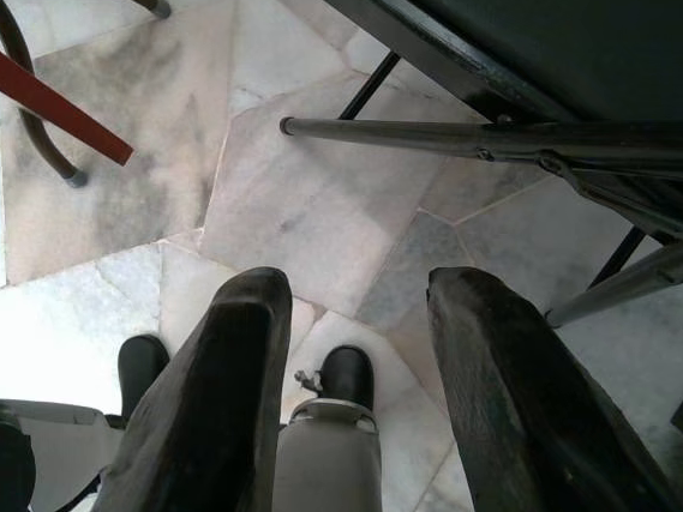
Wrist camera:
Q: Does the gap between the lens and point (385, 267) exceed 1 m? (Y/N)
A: N
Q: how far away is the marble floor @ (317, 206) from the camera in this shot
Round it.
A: 0.67 m
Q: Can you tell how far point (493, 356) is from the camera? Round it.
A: 0.07 m
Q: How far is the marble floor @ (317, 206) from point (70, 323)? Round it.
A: 0.38 m
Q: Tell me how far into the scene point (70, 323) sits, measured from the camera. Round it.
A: 0.67 m
